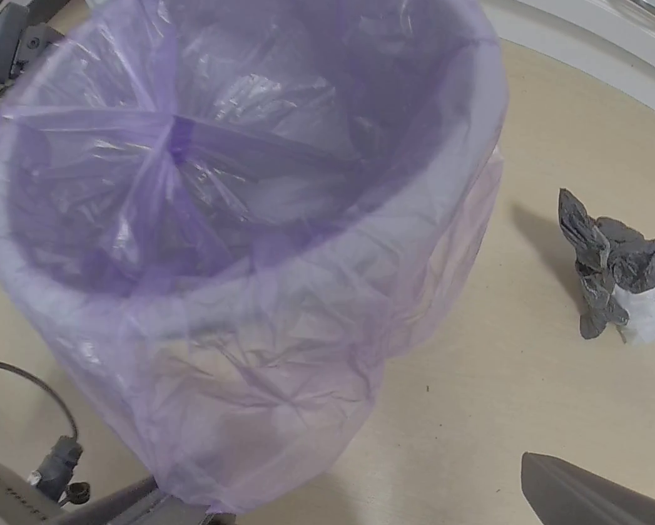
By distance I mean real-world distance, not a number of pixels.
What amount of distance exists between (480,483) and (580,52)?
0.652 meters

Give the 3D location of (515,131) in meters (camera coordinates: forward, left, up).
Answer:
(0.384, -0.249, 0.184)

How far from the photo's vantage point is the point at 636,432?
235 millimetres

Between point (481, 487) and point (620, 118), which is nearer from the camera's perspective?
point (481, 487)

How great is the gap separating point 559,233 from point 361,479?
0.350 meters

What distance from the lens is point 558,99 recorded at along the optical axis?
404mm

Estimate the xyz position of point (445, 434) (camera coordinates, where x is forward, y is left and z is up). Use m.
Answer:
(0.266, -0.109, -0.161)

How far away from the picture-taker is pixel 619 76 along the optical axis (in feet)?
1.271

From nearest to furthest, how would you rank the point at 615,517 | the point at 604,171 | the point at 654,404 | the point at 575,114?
the point at 615,517
the point at 654,404
the point at 604,171
the point at 575,114

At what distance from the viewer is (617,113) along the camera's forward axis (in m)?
0.393

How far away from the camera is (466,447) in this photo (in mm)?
259

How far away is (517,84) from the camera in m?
0.417

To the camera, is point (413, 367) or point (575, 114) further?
point (575, 114)

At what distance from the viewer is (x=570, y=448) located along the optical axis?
24.3cm

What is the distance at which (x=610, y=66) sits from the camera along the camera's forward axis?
0.383m

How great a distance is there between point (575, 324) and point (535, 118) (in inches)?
11.69

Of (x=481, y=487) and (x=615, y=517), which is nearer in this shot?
(x=615, y=517)

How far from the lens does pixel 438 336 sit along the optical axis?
30.1 centimetres

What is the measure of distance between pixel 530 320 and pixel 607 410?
140mm

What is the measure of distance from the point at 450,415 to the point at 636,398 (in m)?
0.235

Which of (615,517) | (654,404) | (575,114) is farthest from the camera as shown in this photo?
(575,114)

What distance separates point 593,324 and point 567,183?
7.46 inches

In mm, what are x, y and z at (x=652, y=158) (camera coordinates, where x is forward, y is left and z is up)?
(360, -510, 186)
